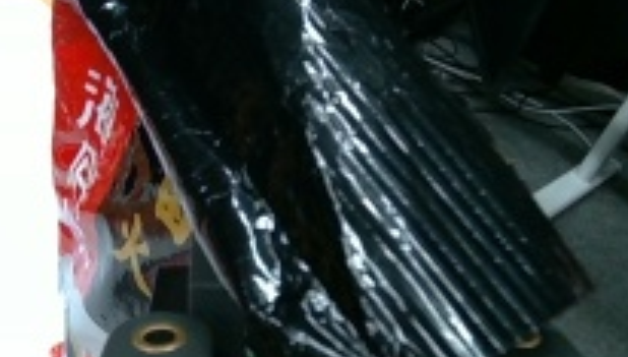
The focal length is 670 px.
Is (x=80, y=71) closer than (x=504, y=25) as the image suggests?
Yes

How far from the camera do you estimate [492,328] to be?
0.220 feet

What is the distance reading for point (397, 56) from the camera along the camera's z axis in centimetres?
8.0

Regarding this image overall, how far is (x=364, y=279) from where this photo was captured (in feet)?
0.221

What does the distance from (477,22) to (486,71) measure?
22.6 centimetres

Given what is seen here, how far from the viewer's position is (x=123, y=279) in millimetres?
152

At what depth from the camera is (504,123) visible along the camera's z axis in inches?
72.87

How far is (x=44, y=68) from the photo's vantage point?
1.692ft

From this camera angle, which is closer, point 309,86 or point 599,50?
point 309,86

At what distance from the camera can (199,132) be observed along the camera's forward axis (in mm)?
81

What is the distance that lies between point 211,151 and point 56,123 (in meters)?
0.108

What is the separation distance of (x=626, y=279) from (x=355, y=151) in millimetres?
1604

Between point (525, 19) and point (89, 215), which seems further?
point (525, 19)

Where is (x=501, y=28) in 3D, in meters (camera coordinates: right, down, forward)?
(0.479, -0.388, 1.791)

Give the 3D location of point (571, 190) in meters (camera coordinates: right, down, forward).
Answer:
(0.601, 0.029, 1.647)

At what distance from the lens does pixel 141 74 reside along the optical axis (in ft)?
0.285
